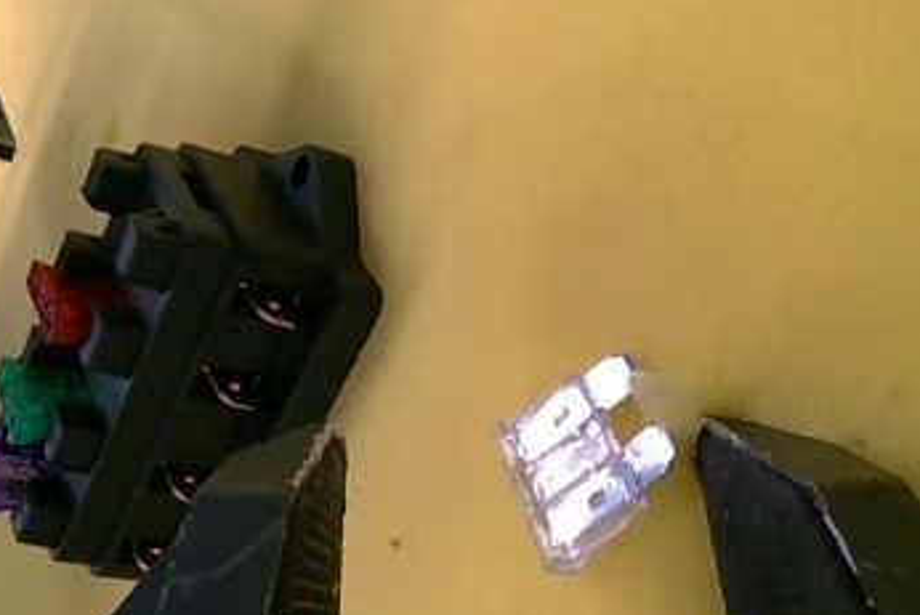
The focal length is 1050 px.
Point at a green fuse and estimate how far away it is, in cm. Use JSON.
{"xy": [33, 390], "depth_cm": 16.5}
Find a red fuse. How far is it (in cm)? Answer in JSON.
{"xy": [62, 296], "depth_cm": 15.6}
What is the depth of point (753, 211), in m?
0.102
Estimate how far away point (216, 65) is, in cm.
20.3
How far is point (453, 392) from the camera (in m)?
0.135
